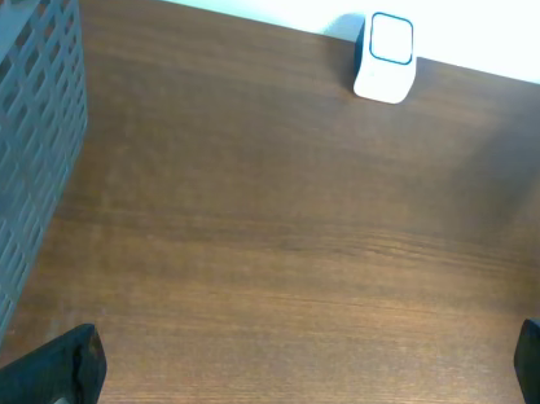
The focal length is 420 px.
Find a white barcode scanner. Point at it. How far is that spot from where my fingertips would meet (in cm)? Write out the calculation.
Where the fingertips would meet: at (309, 345), depth ~ 9.5 cm
White barcode scanner: at (385, 53), depth ~ 65.4 cm
Forward = object depth - fingertip depth = 65.4 - 9.5 = 55.9 cm
Right of the fingertips ~ 11.2 cm
Down from the fingertips ~ -25.6 cm
Total distance = sqrt(forward**2 + right**2 + down**2) = sqrt(55.9**2 + 11.2**2 + (-25.6)**2) = 62.5 cm
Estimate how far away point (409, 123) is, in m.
0.69
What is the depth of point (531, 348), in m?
0.09
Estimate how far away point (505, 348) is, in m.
0.53
